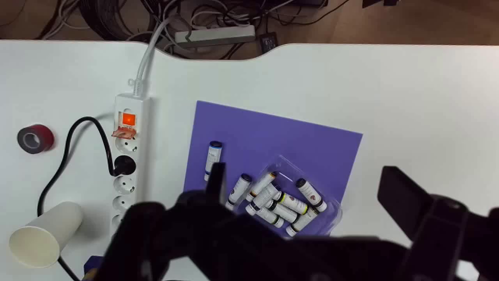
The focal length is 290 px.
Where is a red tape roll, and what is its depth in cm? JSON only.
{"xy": [35, 136], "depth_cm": 53.4}
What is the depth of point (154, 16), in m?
1.26
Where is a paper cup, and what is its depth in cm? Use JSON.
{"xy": [39, 240], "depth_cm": 51.9}
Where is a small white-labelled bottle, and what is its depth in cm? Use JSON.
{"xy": [304, 185], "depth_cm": 56.2}
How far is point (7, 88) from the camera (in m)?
0.52
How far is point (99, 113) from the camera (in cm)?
53.6
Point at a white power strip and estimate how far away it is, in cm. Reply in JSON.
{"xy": [129, 144], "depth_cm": 53.1}
